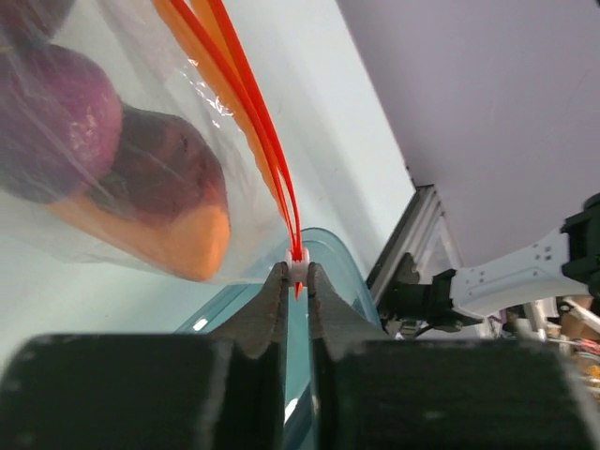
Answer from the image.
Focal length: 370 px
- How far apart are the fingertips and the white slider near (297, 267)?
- 7mm
